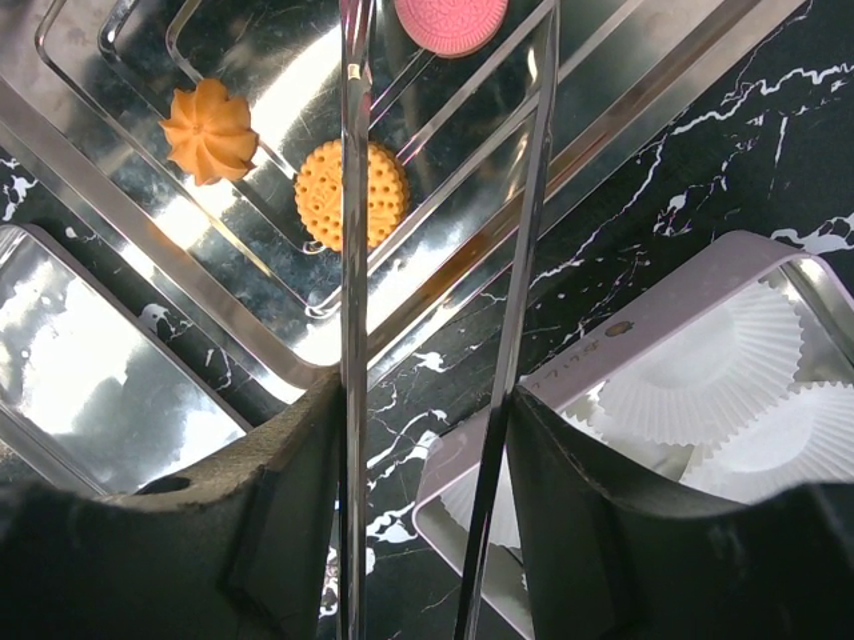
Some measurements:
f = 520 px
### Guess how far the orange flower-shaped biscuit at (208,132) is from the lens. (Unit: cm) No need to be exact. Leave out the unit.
22

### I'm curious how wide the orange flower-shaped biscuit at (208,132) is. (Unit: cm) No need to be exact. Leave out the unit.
4

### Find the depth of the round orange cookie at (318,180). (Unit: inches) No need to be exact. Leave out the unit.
9

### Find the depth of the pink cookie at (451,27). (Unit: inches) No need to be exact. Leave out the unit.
8

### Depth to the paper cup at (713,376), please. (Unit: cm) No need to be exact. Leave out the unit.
23

